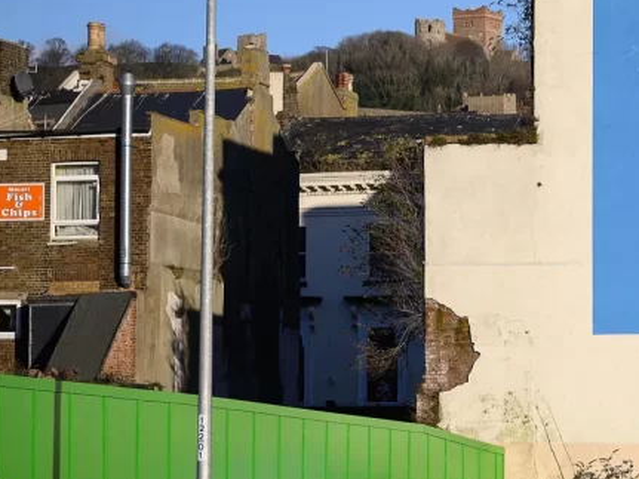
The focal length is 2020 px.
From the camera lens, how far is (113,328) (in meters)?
46.4

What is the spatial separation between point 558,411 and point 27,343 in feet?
39.5

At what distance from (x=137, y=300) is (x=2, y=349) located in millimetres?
3406

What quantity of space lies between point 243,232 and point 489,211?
1216 centimetres

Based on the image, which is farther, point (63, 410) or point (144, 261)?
point (144, 261)

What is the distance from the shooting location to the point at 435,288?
43.6m

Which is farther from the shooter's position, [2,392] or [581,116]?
[581,116]

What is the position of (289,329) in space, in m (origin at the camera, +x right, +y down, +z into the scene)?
(-0.86, 2.65, 59.42)

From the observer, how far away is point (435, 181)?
144 ft

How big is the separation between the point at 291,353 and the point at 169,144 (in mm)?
12880

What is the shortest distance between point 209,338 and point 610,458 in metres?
15.4

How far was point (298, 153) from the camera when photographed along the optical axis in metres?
66.9

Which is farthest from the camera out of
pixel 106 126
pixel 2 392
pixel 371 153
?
pixel 371 153

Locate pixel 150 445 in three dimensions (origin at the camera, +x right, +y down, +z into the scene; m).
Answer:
(-2.73, 3.35, 33.27)

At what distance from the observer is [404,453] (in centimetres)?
3906

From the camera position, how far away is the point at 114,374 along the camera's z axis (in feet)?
152

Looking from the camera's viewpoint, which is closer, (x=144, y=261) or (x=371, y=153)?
(x=144, y=261)

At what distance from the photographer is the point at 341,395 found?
63918mm

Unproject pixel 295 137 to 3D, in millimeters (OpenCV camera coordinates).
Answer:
(-817, -3569, 70708)

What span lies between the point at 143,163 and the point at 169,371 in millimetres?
5077

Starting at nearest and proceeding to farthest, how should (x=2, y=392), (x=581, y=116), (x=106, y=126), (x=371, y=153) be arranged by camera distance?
1. (x=2, y=392)
2. (x=581, y=116)
3. (x=106, y=126)
4. (x=371, y=153)

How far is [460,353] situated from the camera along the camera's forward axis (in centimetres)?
4331

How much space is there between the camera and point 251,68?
64.3 metres
